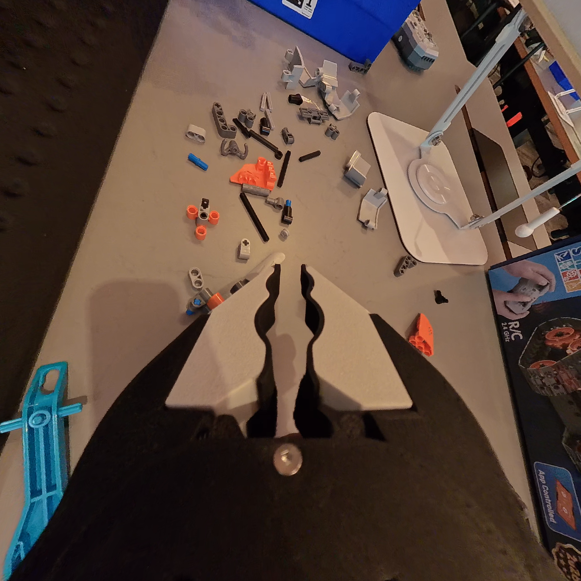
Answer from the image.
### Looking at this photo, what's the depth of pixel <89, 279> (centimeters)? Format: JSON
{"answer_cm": 14.8}

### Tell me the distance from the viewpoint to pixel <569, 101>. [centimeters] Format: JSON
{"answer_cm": 150.7}

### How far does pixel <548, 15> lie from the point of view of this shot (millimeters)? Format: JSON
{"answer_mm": 191}

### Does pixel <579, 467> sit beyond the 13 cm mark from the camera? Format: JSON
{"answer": true}

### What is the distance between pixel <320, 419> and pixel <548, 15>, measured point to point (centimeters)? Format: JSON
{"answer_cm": 35.8}

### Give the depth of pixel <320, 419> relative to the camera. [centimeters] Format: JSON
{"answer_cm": 17.9}

